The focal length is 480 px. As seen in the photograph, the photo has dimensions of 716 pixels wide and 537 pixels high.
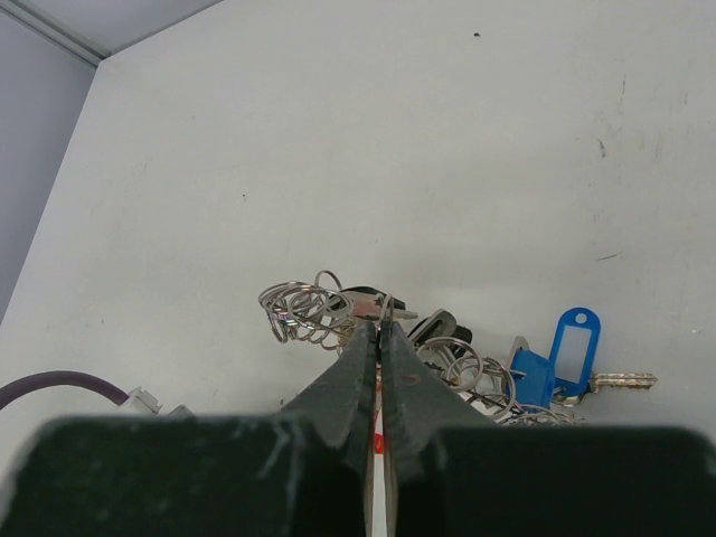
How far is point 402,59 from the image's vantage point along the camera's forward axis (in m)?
0.400

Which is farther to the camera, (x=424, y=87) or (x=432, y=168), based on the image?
(x=424, y=87)

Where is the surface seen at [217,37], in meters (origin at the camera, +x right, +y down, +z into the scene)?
(-0.173, -0.286, 0.608)

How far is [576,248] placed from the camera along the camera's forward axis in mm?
267

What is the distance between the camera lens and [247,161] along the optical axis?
484mm

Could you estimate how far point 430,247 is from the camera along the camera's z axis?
0.325 metres

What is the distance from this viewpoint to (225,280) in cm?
44.6

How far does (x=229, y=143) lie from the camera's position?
51.1 cm

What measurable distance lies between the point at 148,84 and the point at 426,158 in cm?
51.1

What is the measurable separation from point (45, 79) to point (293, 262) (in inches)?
26.94

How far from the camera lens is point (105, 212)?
637 mm

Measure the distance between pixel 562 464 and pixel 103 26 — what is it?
0.927 m

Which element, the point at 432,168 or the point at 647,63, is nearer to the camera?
the point at 647,63

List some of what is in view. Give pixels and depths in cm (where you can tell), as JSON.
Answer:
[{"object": "coils", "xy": [303, 310]}, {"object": "blue-tagged key", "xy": [574, 342], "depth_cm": 25.0}]

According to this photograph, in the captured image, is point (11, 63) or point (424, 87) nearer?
point (424, 87)

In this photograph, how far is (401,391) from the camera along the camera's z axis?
8.8cm

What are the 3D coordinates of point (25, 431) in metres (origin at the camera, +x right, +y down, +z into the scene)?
(-0.392, 0.192, 0.586)

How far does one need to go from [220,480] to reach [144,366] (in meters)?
0.498
